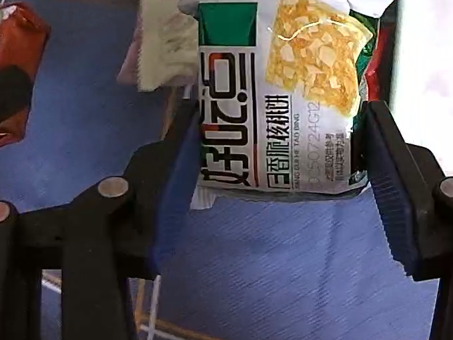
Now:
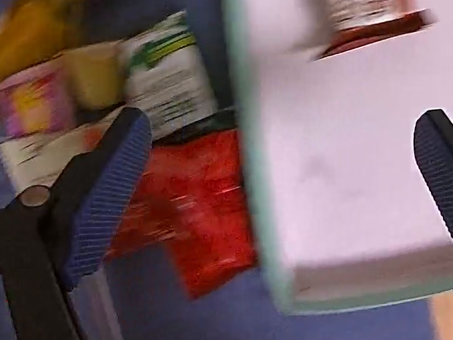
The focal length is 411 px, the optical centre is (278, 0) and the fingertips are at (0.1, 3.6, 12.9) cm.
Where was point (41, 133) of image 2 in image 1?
out of view
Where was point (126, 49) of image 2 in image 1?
out of view
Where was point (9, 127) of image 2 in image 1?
out of view
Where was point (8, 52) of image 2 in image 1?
out of view
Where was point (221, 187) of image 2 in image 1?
[369, 68]
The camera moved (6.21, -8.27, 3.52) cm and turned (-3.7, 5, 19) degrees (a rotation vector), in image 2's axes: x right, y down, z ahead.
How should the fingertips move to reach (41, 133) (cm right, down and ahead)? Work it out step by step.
Match in image 1: out of view, so can't triangulate
Estimated depth: about 20.0 cm
Right of the camera: about -13.7 cm
Down from the camera: about 7.7 cm
From the fingertips = (right, down, depth) - fingertips = (-13.7, 7.7, 20.0) - (0.1, 3.6, 12.9) = (-13.8, 4.1, 7.1) cm
Would the fingertips close on that exact spot? no
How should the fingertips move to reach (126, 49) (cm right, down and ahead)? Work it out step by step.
Match in image 1: out of view, so can't triangulate
Estimated depth: about 22.1 cm
Right of the camera: about -8.6 cm
Down from the camera: about 2.7 cm
From the fingertips = (right, down, depth) - fingertips = (-8.6, 2.7, 22.1) - (0.1, 3.6, 12.9) = (-8.7, -0.9, 9.2) cm
Would the fingertips close on that exact spot? no
